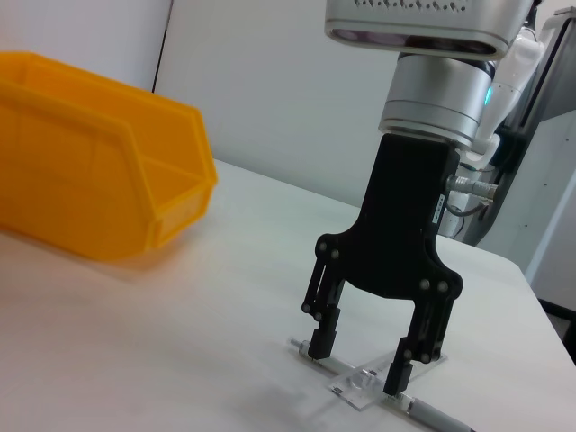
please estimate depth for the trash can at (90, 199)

About 41.8cm

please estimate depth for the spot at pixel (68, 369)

About 31.9cm

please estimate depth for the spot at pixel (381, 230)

About 30.8cm

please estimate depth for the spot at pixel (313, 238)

About 64.2cm

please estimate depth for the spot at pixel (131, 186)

About 40.3cm

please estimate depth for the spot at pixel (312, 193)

About 82.1cm

